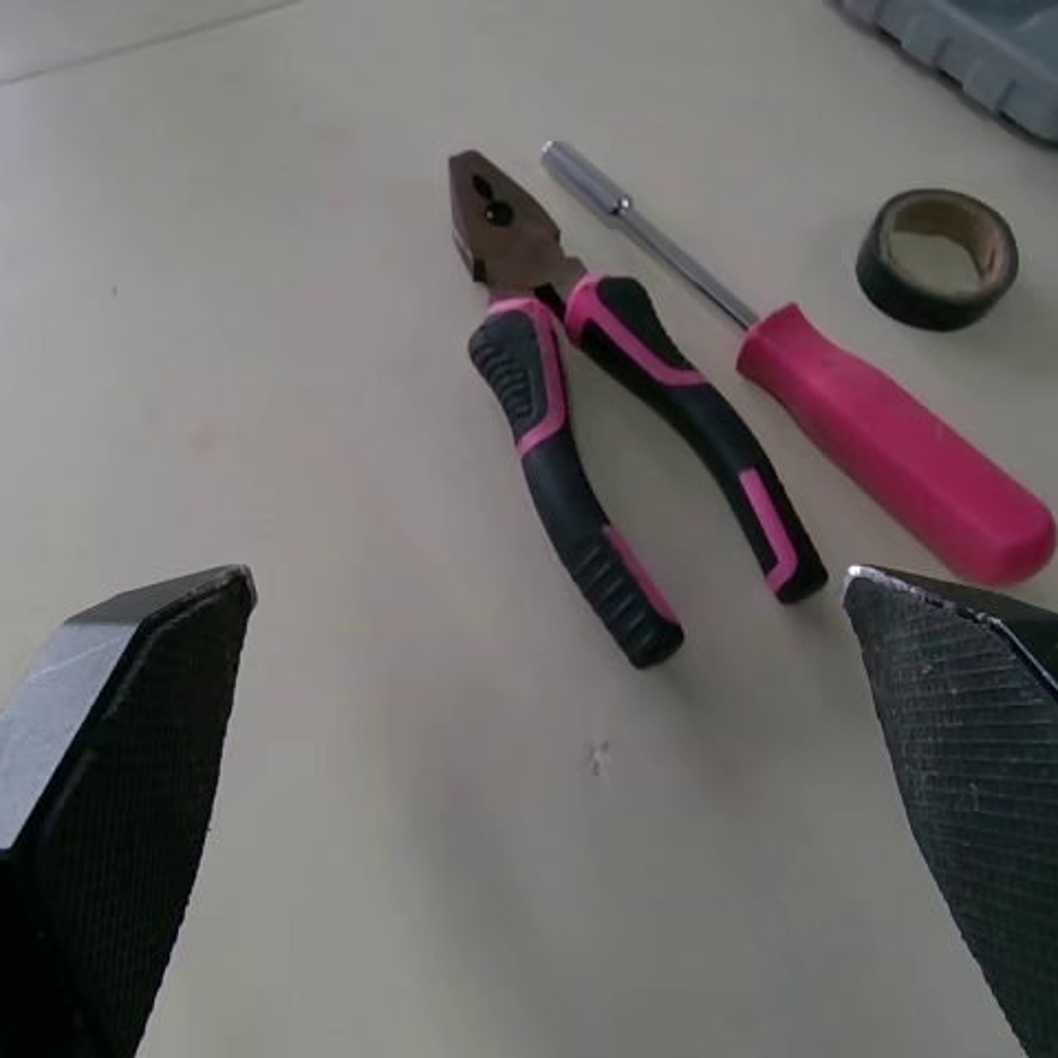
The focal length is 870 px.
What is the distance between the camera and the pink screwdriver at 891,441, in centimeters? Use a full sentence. The pink screwdriver at 891,441 sits 21cm from the camera.
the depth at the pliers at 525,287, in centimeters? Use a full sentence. The pliers at 525,287 has a depth from the camera of 23cm.
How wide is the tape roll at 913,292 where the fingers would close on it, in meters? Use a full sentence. In reality, the tape roll at 913,292 is 0.04m wide.
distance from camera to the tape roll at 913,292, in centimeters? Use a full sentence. The distance from the camera to the tape roll at 913,292 is 24cm.
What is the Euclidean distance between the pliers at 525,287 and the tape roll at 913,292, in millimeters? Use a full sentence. Measured point to point, the pliers at 525,287 and the tape roll at 913,292 are 106mm apart.
